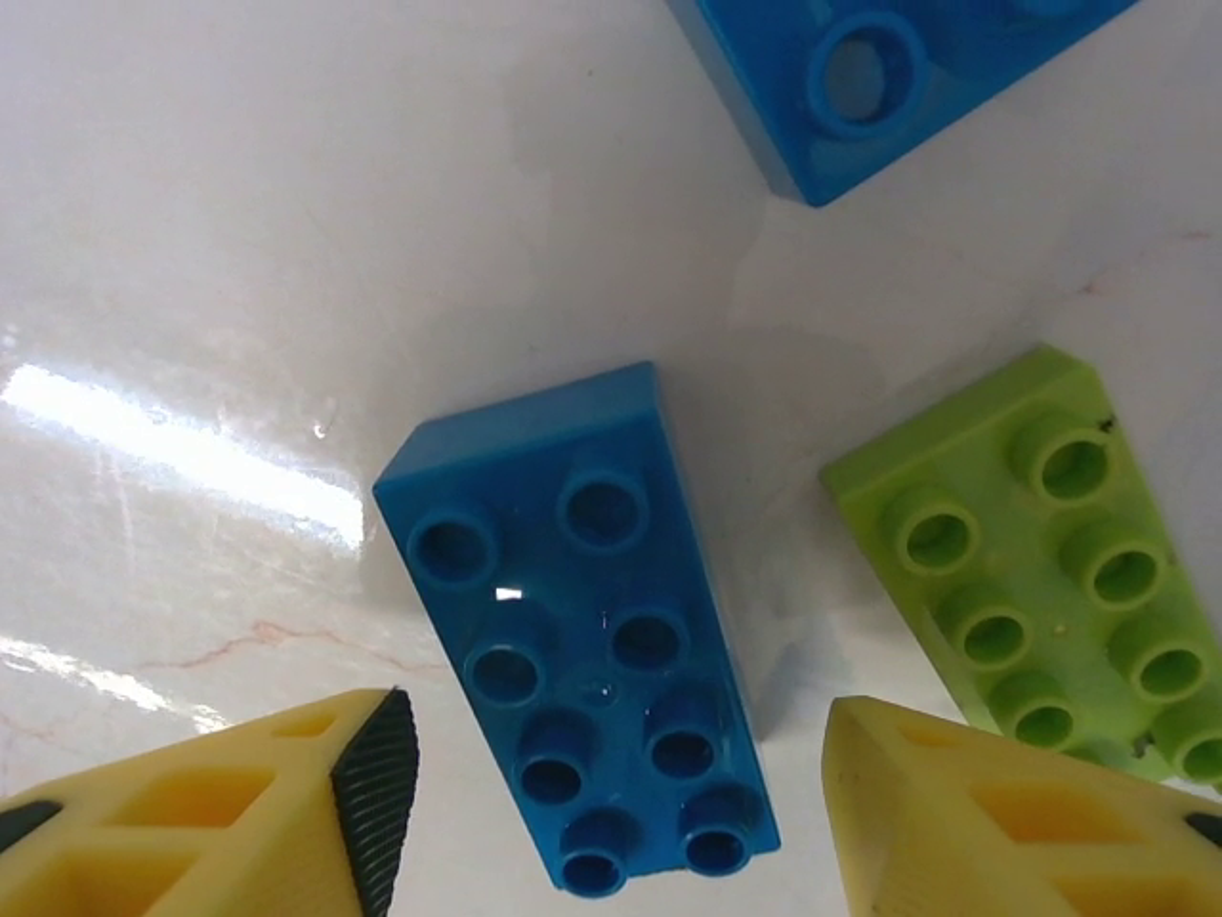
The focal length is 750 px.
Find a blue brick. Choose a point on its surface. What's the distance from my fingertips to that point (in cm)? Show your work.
Where the fingertips would meet: at (618, 727), depth ~ 9.4 cm
Blue brick: at (583, 679), depth ~ 8.6 cm
Forward = object depth - fingertip depth = 8.6 - 9.4 = -0.8 cm
Right of the fingertips ~ -0.4 cm
Down from the fingertips ~ -0.8 cm
Distance = sqrt(forward**2 + right**2 + down**2) = sqrt((-0.8)**2 + (-0.4)**2 + (-0.8)**2) = 1.2 cm
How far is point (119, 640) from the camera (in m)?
0.11
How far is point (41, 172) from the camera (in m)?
0.09
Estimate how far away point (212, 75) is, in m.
0.08
